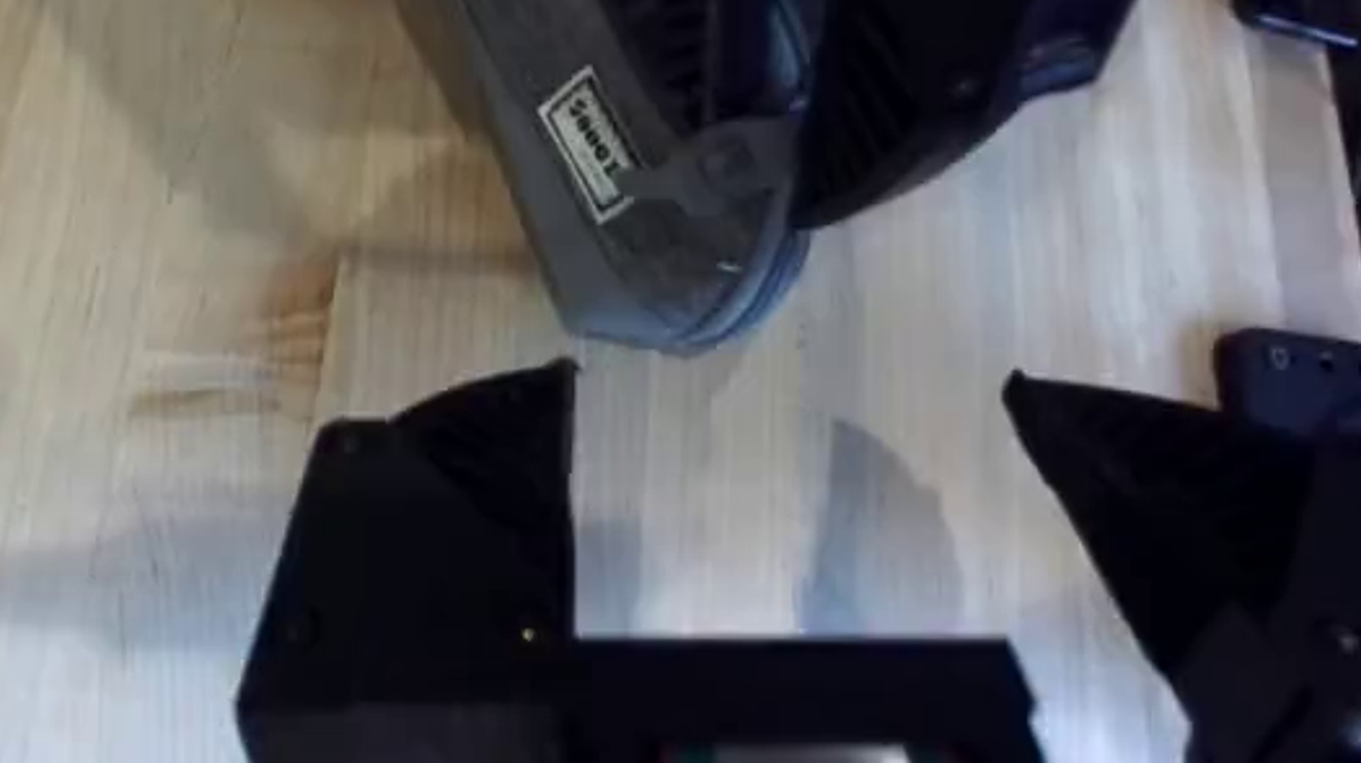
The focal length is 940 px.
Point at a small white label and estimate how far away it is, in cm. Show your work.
Pixel: (583, 128)
Endpoints: (563, 86), (625, 205)
Apparent size = sqrt((625 - 563)**2 + (205 - 86)**2) = 134 px
Real size ~ 3.5 cm
Distance = focal length * real size / apparent size = 940 * 3.5 / 134 = 24.6 cm
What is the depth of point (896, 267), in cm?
30.3
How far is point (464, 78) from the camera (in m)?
0.29
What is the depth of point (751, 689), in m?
0.10
